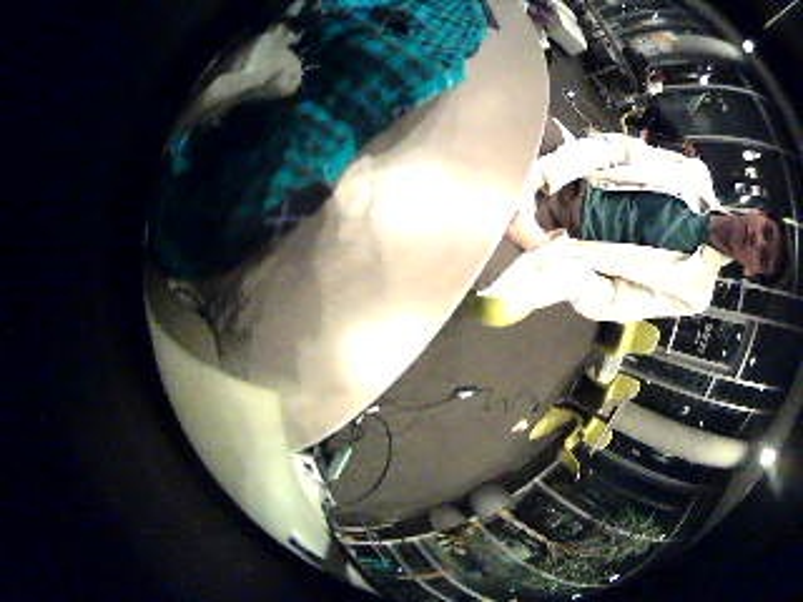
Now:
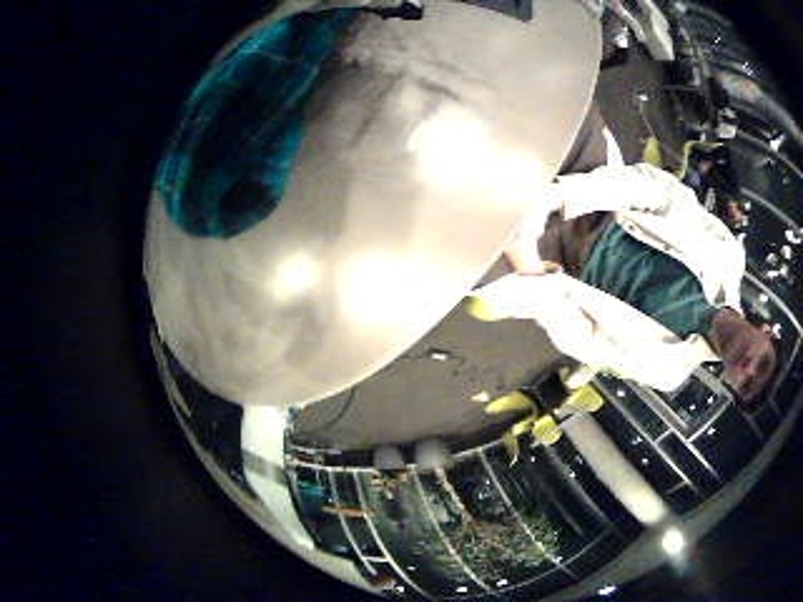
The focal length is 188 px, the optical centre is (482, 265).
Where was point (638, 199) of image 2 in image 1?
[601, 161]
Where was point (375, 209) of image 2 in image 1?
[437, 123]
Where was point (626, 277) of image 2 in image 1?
[620, 224]
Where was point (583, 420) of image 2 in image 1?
[629, 409]
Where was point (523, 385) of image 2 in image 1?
[557, 398]
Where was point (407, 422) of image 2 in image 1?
[453, 475]
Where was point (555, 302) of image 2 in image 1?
[570, 268]
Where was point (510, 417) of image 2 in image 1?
[557, 436]
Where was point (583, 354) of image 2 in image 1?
[613, 313]
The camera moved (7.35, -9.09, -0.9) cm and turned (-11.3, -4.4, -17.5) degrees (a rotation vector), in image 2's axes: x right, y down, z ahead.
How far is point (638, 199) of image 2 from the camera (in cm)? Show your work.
In image 1: (601, 161)
Lens distortion: too large to triangulate
Estimated depth ≈ 33.3 cm
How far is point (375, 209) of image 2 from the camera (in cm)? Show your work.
In image 1: (437, 123)
Lens distortion: too large to triangulate
Estimated depth ≈ 9.9 cm
